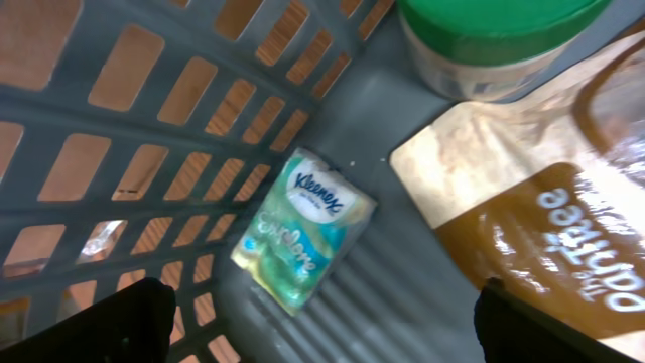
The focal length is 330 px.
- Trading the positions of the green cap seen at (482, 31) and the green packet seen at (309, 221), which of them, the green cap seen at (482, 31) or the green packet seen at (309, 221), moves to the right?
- The green packet.
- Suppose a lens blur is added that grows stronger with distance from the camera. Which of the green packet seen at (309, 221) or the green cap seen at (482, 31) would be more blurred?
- The green packet.
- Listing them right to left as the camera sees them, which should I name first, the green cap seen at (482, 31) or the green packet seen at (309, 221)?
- The green cap.
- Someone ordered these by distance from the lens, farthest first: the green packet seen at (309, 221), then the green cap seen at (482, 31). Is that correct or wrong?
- Correct.
